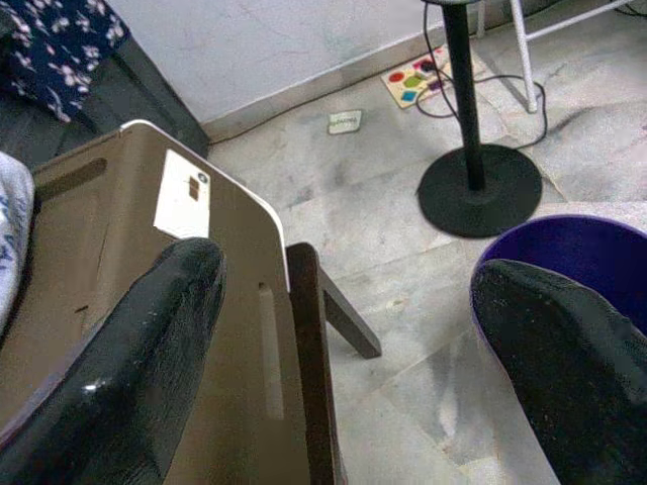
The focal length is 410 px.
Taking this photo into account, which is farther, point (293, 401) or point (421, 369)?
point (421, 369)

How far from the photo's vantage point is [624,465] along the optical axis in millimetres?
59

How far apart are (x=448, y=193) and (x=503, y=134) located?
23.8 centimetres

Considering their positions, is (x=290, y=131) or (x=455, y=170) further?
(x=290, y=131)

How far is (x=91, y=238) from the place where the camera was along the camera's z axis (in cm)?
31.3

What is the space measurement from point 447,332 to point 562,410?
33.22 inches

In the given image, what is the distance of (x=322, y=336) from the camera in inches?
20.21

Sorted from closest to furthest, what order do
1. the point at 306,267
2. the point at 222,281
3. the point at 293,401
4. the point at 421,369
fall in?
the point at 222,281
the point at 293,401
the point at 306,267
the point at 421,369

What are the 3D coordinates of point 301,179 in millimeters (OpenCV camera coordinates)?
(-68, -197, 1249)

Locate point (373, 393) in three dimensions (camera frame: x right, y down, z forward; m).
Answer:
(0.103, 0.313, 0.860)

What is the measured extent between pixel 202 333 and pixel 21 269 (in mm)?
334

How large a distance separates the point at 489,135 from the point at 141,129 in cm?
95.6

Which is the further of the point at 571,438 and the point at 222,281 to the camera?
the point at 222,281

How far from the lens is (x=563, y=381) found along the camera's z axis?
0.229 ft

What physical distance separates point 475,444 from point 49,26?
3.908 ft

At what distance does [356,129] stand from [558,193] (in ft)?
1.98

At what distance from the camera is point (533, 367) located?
0.08 metres

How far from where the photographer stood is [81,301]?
266mm

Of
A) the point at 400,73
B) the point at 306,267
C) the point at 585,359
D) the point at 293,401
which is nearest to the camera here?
the point at 585,359

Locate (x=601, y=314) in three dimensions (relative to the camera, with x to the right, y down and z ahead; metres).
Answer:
(0.046, 0.012, 0.067)

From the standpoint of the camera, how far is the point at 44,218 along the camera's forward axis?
37.3cm

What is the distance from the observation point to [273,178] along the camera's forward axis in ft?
4.25

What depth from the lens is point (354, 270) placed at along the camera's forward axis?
40.32 inches
